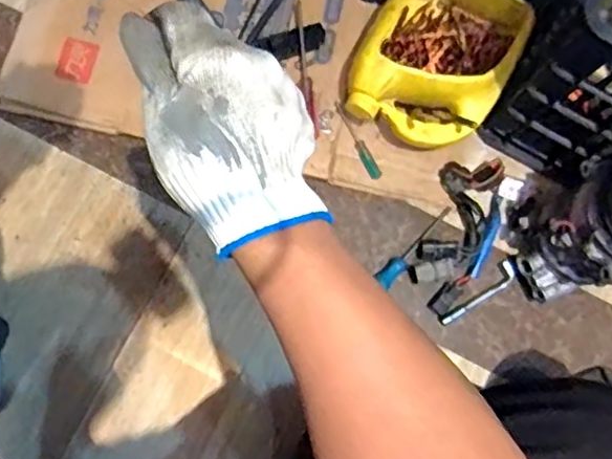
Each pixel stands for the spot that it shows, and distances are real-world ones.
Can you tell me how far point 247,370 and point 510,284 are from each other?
35.5 cm

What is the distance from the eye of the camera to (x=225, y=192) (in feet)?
1.01

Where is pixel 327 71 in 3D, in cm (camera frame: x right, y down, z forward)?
(2.8, -21.8, 86.9)

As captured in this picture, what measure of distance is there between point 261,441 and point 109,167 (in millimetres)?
404

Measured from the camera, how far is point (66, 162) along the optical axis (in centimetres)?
81.2

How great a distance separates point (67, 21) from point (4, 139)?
0.613 ft

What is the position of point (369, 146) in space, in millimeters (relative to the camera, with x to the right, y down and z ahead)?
(83, -113, 855)

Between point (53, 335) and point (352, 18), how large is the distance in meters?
0.59

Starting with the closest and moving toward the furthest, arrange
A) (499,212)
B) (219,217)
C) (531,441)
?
(219,217) → (531,441) → (499,212)

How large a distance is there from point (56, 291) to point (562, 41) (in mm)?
659

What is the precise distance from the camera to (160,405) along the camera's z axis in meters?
0.76

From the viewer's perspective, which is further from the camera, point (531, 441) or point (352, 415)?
point (531, 441)

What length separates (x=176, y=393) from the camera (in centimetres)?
76.3

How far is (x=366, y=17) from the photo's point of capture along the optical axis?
2.928ft

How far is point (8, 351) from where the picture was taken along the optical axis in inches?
29.31

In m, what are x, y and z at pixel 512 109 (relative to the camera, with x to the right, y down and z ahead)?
(0.257, -0.151, 0.813)

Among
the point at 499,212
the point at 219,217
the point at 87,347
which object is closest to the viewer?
the point at 219,217

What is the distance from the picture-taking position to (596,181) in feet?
2.40

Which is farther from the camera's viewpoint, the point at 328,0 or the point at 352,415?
the point at 328,0

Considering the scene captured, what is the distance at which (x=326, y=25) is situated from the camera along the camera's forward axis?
88.8 centimetres

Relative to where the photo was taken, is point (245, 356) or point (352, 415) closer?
point (352, 415)

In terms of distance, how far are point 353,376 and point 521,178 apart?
0.67 metres

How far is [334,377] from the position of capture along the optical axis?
0.29 m
